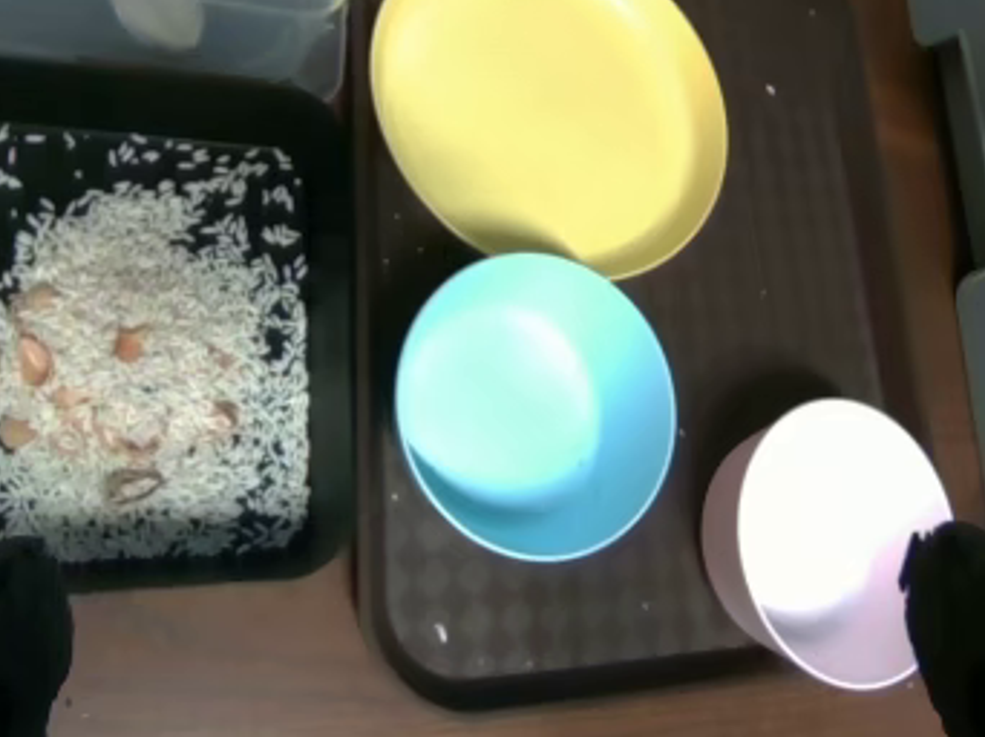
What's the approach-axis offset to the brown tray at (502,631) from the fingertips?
Roughly 0.201 metres.
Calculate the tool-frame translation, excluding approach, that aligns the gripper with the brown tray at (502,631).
0.009 metres right and 0.234 metres down.
